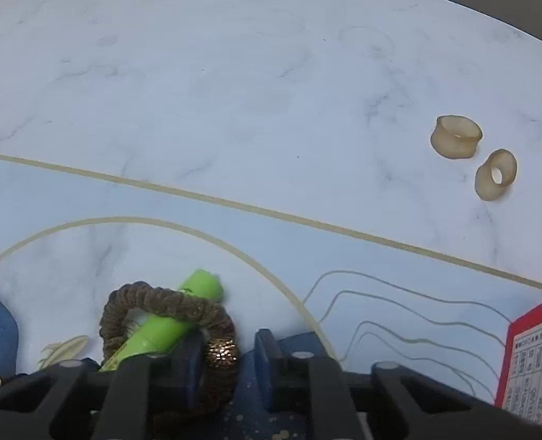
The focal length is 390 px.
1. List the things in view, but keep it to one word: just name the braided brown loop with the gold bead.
Bracelet
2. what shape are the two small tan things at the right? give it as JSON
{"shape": "short hollow tube"}
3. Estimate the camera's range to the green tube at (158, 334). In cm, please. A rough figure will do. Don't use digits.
Fifteen centimetres
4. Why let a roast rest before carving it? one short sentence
Resting helps the meat hold on to its juices when it's cut.
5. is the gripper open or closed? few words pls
Can't tell for sure
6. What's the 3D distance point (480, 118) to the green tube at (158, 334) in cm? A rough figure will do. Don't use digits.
Twenty-five centimetres
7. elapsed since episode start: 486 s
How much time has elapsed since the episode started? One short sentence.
486 s have elapsed since the episode started.
